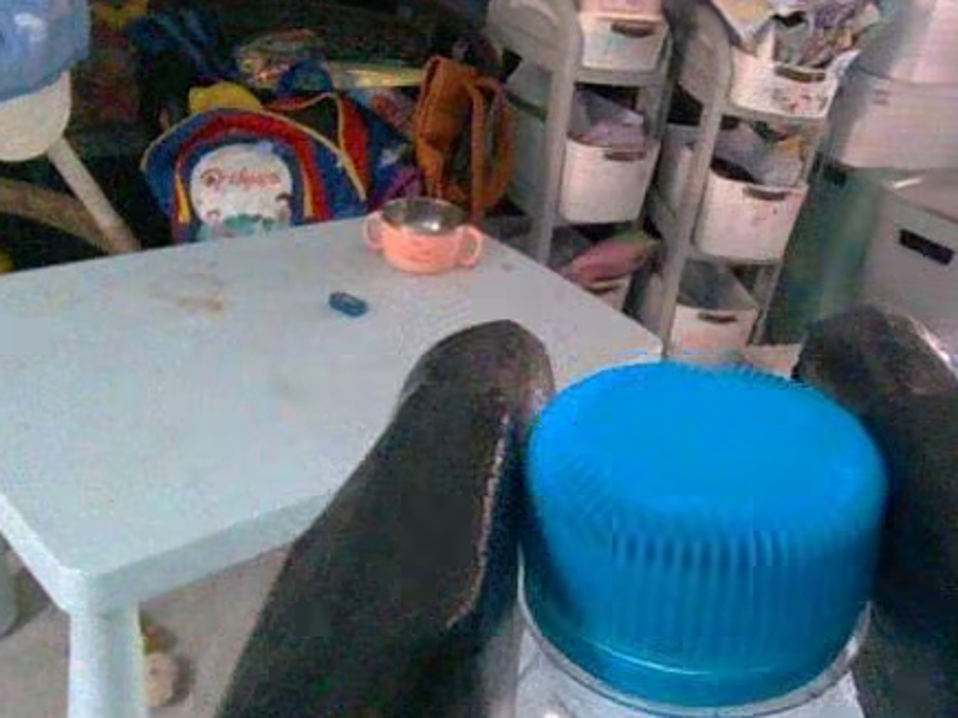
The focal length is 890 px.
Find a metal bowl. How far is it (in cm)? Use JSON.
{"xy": [419, 214], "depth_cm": 117.6}
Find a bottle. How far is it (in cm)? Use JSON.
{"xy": [708, 505], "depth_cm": 6.7}
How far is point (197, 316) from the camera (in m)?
0.967
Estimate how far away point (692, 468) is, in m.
0.070
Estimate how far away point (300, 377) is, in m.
0.910
